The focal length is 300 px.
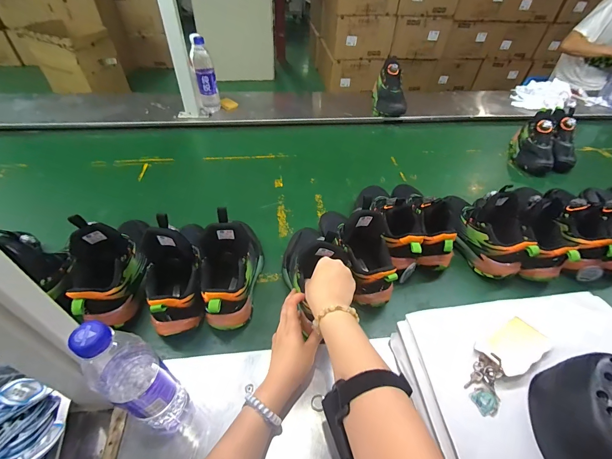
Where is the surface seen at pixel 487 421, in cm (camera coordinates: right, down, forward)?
(24.8, 26.2, 41.4)

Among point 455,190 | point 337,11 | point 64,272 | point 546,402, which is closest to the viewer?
point 546,402

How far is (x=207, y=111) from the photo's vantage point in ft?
3.478

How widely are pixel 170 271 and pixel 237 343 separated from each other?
17.3 centimetres

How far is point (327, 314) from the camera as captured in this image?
39.0cm

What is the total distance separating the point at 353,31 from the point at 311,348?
265.3cm

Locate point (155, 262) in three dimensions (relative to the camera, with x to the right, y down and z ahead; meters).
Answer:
(-0.251, 0.055, 0.505)

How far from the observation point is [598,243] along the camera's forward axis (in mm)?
599

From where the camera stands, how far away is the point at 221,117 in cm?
107.4

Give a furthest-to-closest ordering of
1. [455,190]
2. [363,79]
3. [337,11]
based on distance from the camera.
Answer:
[363,79], [337,11], [455,190]

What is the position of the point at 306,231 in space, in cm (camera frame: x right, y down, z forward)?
(0.0, 0.3, 63.2)

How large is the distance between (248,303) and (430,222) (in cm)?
39.2

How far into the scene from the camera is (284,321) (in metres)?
0.458

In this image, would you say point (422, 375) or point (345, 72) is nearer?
point (422, 375)

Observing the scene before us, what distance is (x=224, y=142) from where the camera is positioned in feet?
3.476

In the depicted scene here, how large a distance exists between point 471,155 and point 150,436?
1.079 meters

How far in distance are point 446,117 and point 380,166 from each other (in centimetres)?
42.1

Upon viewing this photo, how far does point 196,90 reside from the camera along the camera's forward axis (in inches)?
39.38

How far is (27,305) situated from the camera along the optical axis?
0.918 feet

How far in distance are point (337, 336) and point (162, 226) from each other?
12.91 inches

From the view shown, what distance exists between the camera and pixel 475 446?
397 mm

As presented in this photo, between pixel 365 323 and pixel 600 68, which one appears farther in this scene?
pixel 600 68

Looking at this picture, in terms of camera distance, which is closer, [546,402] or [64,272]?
[546,402]
